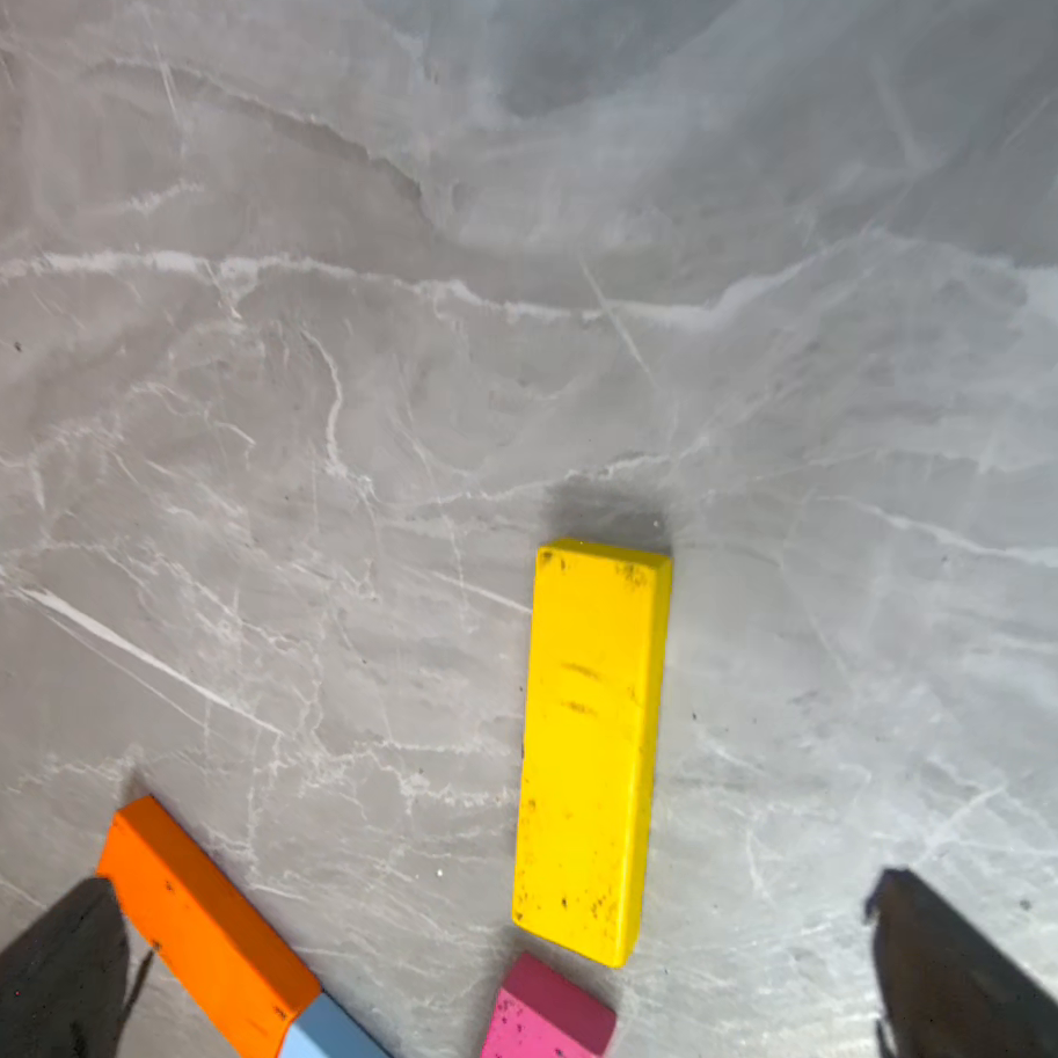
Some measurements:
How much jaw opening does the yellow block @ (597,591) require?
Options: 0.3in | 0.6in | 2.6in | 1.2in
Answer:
1.2in
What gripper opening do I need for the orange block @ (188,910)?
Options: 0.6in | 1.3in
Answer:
1.3in
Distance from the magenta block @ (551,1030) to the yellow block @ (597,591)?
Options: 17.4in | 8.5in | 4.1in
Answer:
4.1in
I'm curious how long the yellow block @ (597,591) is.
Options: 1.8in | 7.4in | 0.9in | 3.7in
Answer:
3.7in
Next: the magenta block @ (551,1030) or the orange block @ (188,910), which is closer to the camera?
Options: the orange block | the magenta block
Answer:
the magenta block
